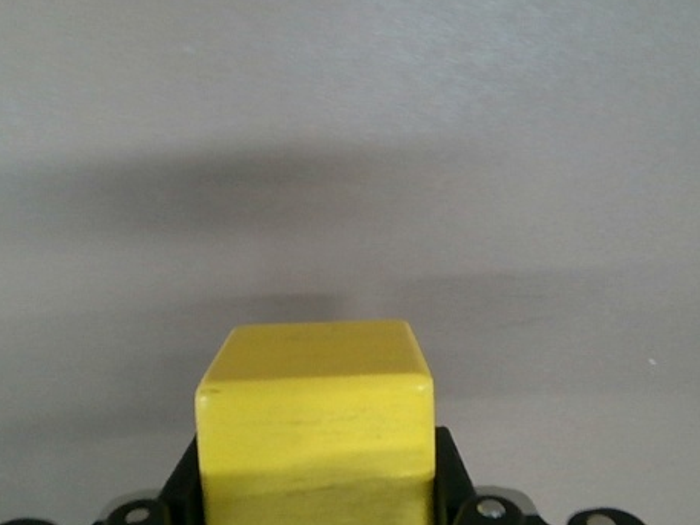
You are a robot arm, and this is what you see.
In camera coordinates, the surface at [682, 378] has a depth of 23 cm.
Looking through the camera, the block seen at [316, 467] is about 12 cm away.
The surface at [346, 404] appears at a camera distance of 12 cm.
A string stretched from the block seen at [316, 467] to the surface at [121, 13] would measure 17 cm.
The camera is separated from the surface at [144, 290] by 23 cm.
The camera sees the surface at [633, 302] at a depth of 23 cm.
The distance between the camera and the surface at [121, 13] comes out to 20 cm.
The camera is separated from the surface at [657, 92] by 21 cm.
